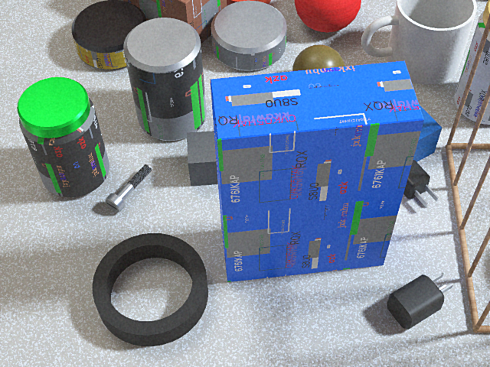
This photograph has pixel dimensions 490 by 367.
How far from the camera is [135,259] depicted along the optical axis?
696 mm

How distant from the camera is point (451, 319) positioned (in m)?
0.66

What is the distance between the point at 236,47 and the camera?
2.670 ft

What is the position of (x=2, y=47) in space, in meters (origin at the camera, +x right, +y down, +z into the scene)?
(-0.282, -0.158, 0.868)

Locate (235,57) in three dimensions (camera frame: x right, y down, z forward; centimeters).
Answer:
(-1.1, -13.9, 82.2)

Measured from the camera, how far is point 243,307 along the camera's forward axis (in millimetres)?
671

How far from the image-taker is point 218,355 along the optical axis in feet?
2.12

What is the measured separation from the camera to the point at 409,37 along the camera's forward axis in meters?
0.78

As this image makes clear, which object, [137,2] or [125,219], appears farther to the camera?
[137,2]

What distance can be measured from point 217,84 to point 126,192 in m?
0.23

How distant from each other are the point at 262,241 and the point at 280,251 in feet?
0.08

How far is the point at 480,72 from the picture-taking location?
0.73 meters

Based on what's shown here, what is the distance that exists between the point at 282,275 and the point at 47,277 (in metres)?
0.22

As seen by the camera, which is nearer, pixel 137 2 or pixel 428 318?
pixel 428 318

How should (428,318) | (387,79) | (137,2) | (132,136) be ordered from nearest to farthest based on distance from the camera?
(387,79) < (428,318) < (132,136) < (137,2)

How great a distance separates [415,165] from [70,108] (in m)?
0.33

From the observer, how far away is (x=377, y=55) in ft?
2.69
